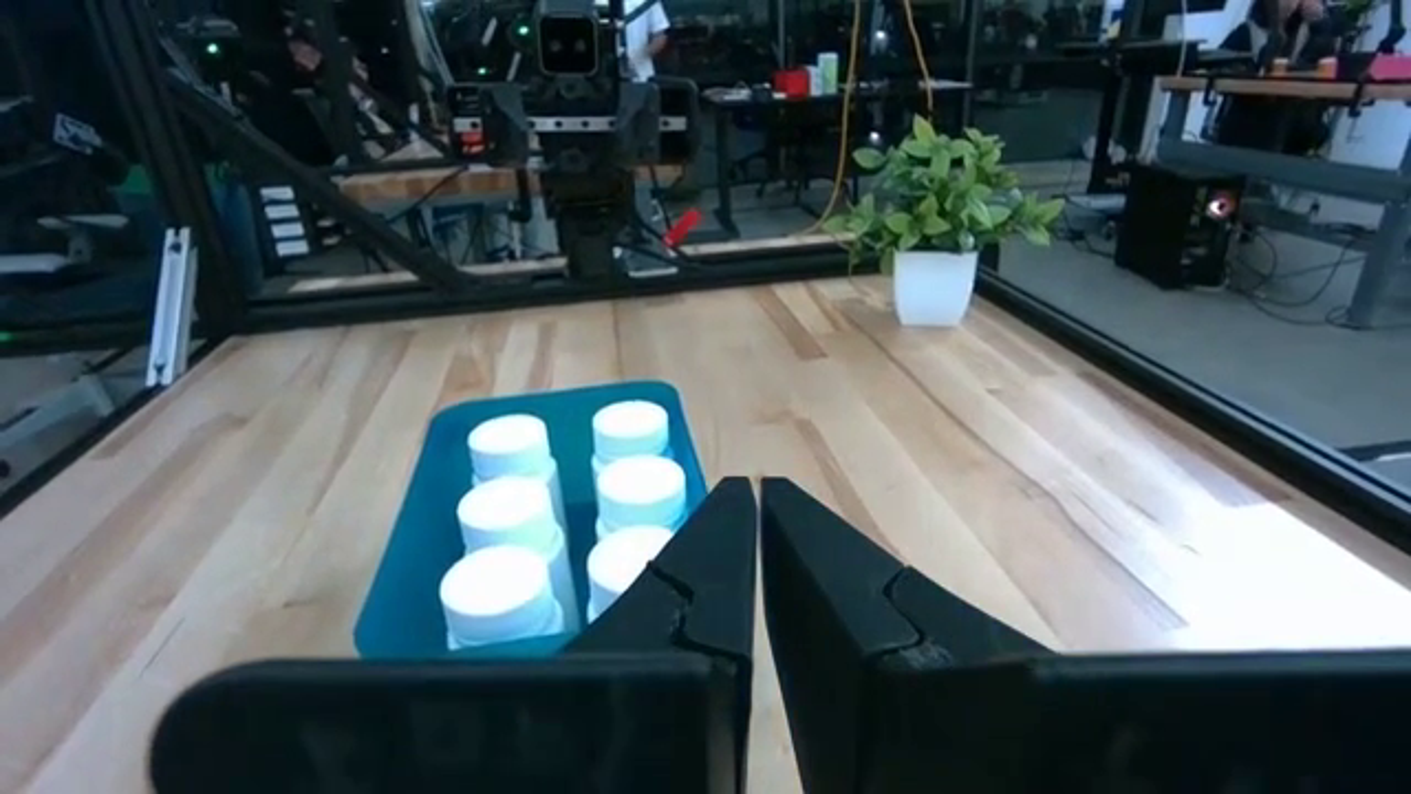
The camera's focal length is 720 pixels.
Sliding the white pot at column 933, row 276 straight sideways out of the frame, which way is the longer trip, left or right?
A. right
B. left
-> B.
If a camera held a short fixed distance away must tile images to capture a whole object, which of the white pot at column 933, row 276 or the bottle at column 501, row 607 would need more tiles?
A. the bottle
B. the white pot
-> B.
